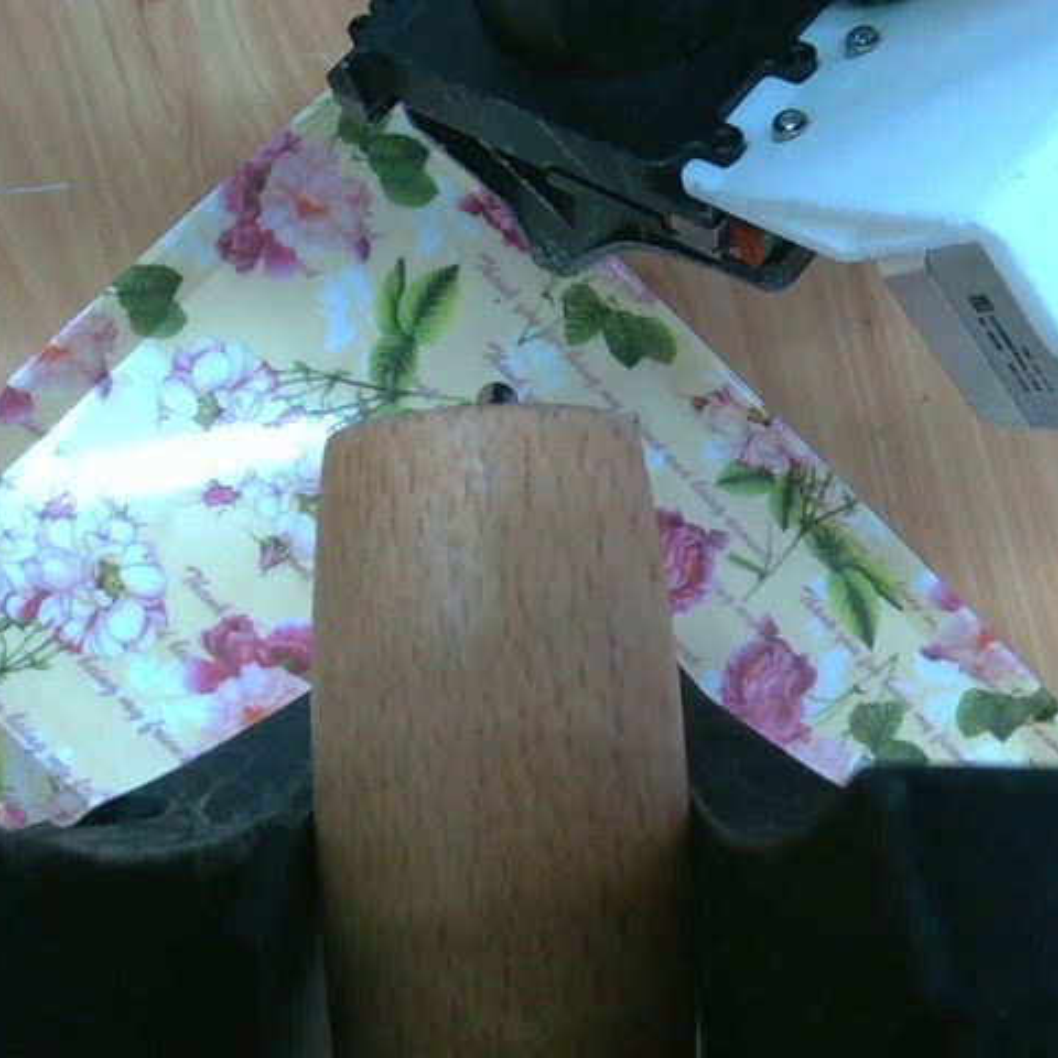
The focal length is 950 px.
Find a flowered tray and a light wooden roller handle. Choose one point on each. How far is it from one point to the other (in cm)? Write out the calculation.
Flowered tray: pixel (60, 594), depth ≈ 24.8 cm
Light wooden roller handle: pixel (497, 695), depth ≈ 7.7 cm
Gap across the image ≈ 12.7 cm
Depth gap = 24.8 − 7.7 = 17.1 cm
Distance = √(gap across the image² + depth gap²) = √(12.7² + 17.1²) = 21.3 cm
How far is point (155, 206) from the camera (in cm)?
26.1
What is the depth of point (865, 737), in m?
0.282
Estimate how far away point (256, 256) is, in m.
0.262
